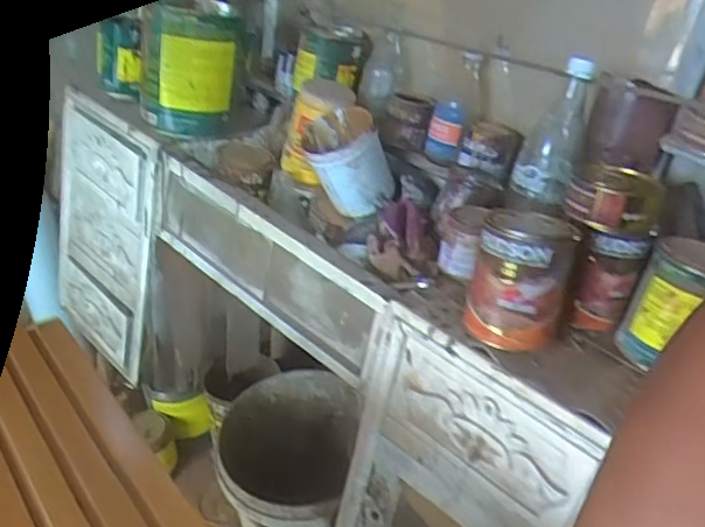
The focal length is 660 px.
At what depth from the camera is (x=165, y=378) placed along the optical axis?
1.378 metres

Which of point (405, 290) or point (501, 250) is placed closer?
point (501, 250)

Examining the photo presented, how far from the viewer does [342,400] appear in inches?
52.20

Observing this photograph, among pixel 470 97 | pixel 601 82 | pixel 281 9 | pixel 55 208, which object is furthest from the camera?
pixel 55 208

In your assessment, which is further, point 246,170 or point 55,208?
point 55,208

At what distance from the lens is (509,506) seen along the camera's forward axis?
2.529 feet

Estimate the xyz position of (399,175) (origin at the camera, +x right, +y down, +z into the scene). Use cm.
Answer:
(7.9, -14.7, 109.4)

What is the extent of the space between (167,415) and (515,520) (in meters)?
0.970

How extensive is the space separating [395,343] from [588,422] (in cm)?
25.4

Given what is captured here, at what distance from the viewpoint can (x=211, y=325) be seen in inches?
55.33

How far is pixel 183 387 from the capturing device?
55.55 inches

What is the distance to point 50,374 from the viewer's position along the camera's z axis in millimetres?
634

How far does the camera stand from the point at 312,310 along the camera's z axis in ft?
3.178

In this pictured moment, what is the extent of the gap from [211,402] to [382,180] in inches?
27.52

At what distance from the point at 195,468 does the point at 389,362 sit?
894mm

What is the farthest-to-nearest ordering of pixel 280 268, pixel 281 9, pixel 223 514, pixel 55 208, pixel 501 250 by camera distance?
pixel 55 208 > pixel 223 514 > pixel 281 9 > pixel 280 268 > pixel 501 250

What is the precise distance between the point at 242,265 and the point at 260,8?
55.5cm

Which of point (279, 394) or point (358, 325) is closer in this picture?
point (358, 325)

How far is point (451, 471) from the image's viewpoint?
81.9 centimetres

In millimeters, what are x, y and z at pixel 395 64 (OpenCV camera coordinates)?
(71, -334, 1099)

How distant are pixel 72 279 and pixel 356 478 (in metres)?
0.838

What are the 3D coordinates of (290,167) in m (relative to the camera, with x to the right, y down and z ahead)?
(-0.107, -0.165, 1.121)

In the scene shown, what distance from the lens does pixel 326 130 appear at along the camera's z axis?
103.0 centimetres
